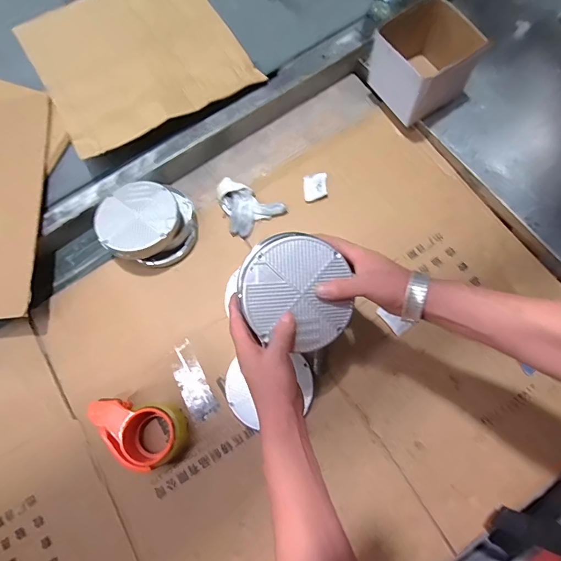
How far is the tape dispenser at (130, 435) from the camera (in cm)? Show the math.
Opposite edges: (88, 418), (189, 435)
Real size ≈ 15.8 cm
Size in pixels = √((189 - 88)² + (435 - 418)²) = 102 px
Focal length ≈ 380 px
Distance = focal length × real size / size in pixels = 380 × 15.8 / 102 = 58.9 cm
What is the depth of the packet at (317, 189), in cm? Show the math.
Opposite edges: (315, 173), (315, 201)
Real size ≈ 5.4 cm
Size in pixels = 201 - 173 = 28 px
Distance = focal length × real size / size in pixels = 380 × 5.4 / 28 = 73.3 cm
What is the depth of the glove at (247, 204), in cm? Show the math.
Opposite edges: (220, 182), (284, 214)
Real size ≈ 13.7 cm
Size in pixels = √((284 - 220)² + (214 - 182)²) = 72 px
Distance = focal length × real size / size in pixels = 380 × 13.7 / 72 = 72.3 cm
